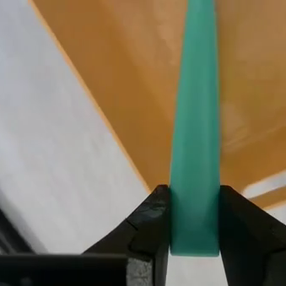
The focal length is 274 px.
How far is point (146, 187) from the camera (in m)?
0.17
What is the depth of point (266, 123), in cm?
21.6
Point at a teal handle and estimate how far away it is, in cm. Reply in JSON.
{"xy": [196, 143], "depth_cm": 10.1}
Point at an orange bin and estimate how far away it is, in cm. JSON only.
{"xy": [276, 108], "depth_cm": 21.0}
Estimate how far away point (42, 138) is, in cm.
26.1
